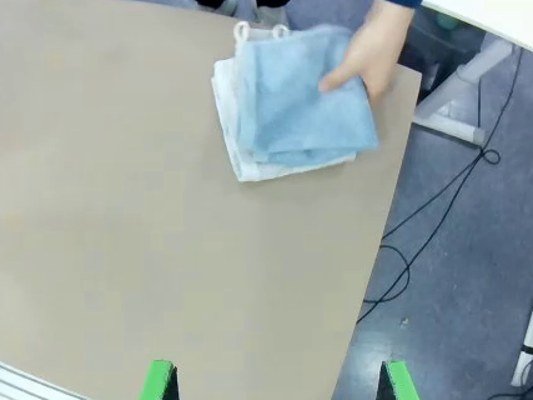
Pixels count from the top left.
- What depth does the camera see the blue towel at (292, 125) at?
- Looking through the camera, the blue towel at (292, 125) is about 53.2 centimetres away.
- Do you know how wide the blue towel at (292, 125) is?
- The blue towel at (292, 125) has a width of 15.8 centimetres.
